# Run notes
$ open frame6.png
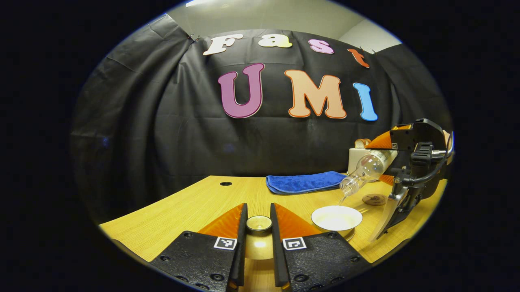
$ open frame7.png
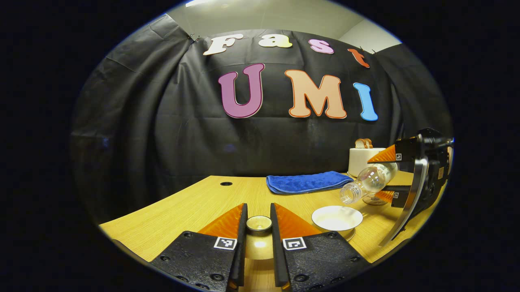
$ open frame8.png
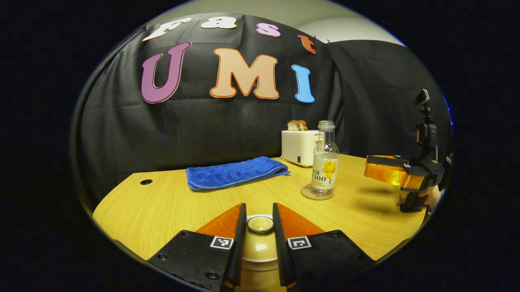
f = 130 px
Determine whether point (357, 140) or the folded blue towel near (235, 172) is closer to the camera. the folded blue towel near (235, 172)
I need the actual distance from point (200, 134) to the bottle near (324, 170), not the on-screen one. 49.2 centimeters
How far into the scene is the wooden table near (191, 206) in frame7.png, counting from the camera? 29.8 centimeters
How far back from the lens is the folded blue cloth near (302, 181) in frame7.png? 46.7 centimeters
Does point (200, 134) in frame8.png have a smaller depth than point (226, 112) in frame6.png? yes
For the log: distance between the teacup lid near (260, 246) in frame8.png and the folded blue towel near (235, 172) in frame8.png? 33.1 centimeters
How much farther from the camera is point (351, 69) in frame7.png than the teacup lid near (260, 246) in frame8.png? 47.2 centimeters
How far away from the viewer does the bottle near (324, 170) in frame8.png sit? 25.5 centimeters
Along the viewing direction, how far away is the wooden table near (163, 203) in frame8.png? 23.7 centimeters
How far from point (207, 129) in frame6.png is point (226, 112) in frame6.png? 15.1 centimeters
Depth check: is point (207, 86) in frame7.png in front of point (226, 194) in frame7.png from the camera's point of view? no
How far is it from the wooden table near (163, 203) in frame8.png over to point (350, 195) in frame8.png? 47.1 centimeters
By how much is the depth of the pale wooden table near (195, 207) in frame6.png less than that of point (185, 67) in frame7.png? 26.7 centimeters
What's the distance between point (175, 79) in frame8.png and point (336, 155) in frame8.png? 62.0 centimeters
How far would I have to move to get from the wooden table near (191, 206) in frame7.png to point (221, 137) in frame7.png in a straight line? 44.5 centimeters
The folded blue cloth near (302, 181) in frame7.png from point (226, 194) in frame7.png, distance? 28.7 centimeters
